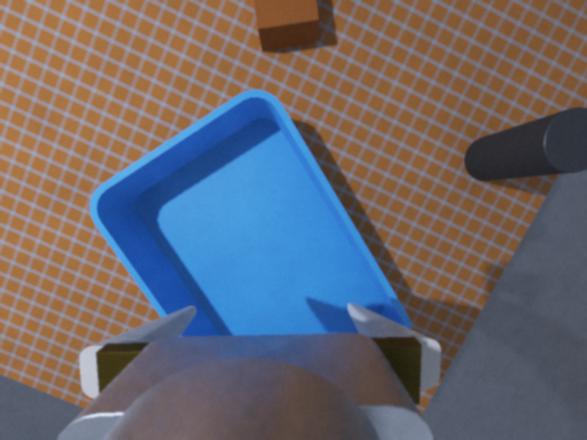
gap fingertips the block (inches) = 9.3
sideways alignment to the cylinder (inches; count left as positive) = -7.7
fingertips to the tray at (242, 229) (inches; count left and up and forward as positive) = (1.6, 1.4, 4.2)
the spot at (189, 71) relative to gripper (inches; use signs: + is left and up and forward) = (3.6, 7.8, 4.2)
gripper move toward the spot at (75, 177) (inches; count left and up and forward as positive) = (8.6, 3.6, 4.4)
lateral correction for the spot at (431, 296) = right
